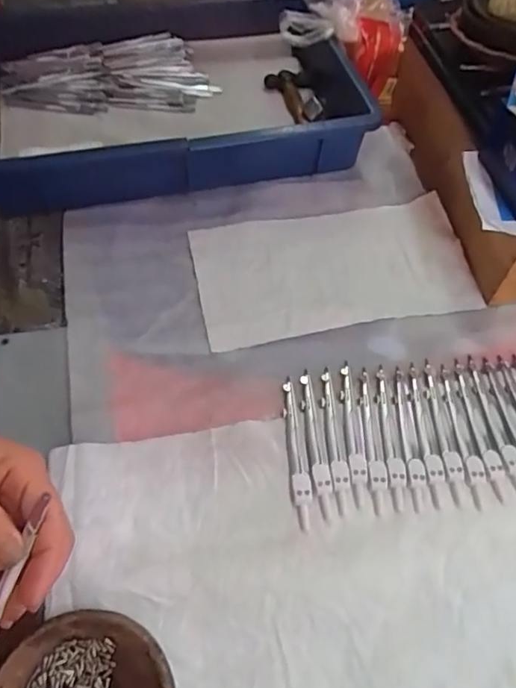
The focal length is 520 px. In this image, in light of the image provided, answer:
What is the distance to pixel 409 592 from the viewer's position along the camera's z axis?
14.60 inches

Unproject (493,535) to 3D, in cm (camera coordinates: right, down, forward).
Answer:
(18.2, 14.8, 39.7)

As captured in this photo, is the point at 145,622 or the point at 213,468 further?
the point at 213,468

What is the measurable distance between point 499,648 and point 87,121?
0.69 meters

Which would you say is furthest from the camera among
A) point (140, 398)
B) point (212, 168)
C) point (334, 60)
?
point (334, 60)

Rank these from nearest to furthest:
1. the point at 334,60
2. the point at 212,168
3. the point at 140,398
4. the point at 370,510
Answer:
1. the point at 370,510
2. the point at 140,398
3. the point at 212,168
4. the point at 334,60

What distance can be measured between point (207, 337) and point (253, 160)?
220 millimetres

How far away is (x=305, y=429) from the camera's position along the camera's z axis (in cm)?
44.5

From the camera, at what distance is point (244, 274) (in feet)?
1.72

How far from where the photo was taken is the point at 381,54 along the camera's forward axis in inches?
25.56

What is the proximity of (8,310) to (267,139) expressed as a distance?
31.0cm

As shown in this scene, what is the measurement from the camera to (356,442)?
0.43m

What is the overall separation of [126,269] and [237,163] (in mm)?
172

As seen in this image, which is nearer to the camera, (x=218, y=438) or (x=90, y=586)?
(x=90, y=586)

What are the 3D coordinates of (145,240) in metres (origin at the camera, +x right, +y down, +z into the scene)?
(-0.117, -0.109, 0.554)

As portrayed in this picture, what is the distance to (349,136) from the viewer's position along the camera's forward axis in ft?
1.89

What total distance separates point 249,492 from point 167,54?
590 millimetres

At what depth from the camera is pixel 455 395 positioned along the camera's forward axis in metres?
0.46

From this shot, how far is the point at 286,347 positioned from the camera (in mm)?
482

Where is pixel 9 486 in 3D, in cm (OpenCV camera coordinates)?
(-13.6, 7.8, 29.1)

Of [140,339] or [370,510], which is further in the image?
[140,339]

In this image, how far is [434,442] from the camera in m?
0.43

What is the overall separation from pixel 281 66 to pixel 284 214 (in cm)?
28.7
